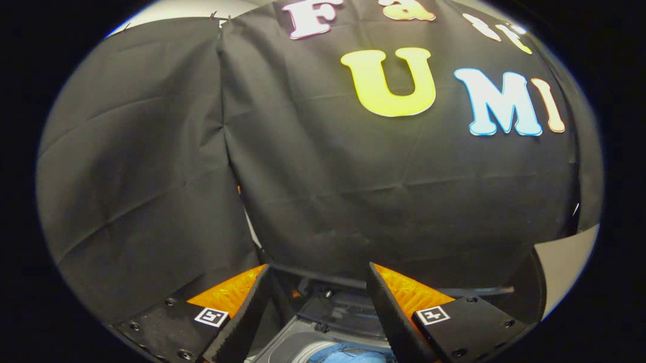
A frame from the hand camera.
Find the distance between the point at (446,70) and the camera.
0.478 m
Figure out whether the point at (234,91) or the point at (185,167) is nearer the camera.
the point at (185,167)
What distance is the booth wall near (353,185) from the camera at?
0.689 m
At what distance from the camera does the point at (239,57) appear?
0.565 m
What distance is there between the point at (234,91) and the point at (362,138)?
0.515 m
Depth reading at the point at (183,135)?
0.508 m
